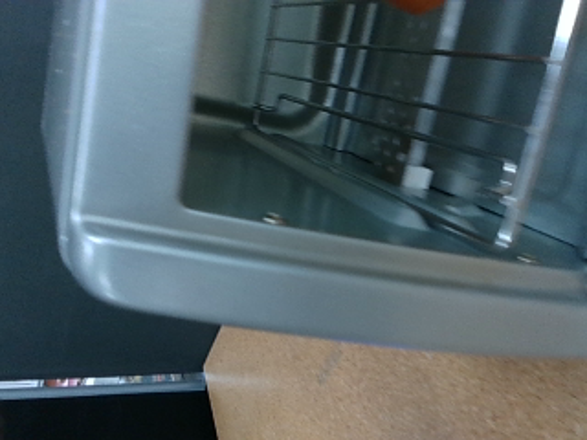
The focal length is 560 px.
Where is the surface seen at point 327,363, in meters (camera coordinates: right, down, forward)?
(0.021, 0.127, 0.491)

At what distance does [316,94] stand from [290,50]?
3.1 cm

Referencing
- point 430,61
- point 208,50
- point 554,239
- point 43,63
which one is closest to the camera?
point 554,239

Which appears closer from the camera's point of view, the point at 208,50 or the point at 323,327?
the point at 323,327

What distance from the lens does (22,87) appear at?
0.48 m

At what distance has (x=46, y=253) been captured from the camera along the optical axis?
1.894 ft

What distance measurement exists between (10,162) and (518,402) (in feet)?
1.51

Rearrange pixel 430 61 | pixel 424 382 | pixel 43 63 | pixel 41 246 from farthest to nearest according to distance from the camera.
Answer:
pixel 41 246 → pixel 43 63 → pixel 424 382 → pixel 430 61

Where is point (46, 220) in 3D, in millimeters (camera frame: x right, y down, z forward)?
(-252, 2, 556)

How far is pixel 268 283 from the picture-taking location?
137 millimetres

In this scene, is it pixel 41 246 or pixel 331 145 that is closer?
pixel 331 145

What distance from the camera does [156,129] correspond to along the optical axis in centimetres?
13.0

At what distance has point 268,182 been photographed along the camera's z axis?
199 mm

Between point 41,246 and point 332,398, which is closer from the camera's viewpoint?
point 332,398

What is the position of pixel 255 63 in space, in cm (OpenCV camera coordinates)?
(-2.9, -9.5, 34.4)

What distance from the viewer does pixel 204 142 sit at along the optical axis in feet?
0.86

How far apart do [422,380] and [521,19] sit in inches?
9.57

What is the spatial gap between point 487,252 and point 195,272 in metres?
0.09

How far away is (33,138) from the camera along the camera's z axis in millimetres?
507

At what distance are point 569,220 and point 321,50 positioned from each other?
20.1 centimetres

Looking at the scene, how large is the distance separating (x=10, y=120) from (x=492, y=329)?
46.9cm

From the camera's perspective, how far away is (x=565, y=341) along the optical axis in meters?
0.17

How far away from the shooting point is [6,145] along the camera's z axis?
19.80 inches
